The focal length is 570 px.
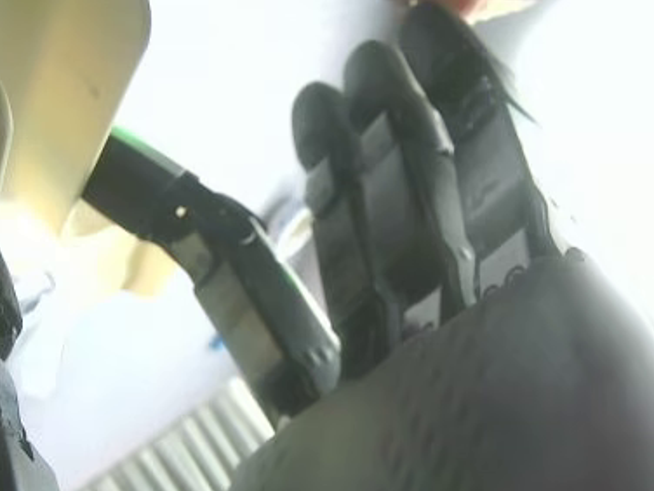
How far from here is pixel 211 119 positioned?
0.26 metres

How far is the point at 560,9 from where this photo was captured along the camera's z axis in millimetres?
297

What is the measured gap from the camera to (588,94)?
0.32 meters

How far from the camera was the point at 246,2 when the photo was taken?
22.7cm

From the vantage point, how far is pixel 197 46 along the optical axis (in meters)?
0.22

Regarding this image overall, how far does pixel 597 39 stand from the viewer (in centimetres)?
29.4

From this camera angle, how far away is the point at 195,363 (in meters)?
0.46
